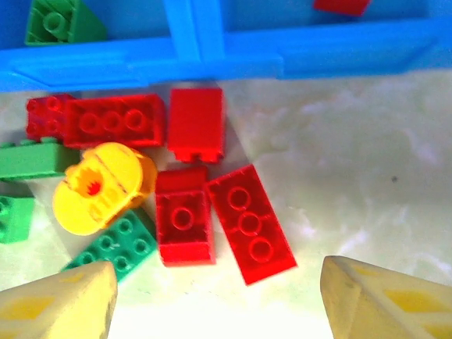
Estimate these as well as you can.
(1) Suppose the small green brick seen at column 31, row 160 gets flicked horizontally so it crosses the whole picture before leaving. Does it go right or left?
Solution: right
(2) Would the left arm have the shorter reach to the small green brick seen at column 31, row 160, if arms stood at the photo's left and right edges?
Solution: yes
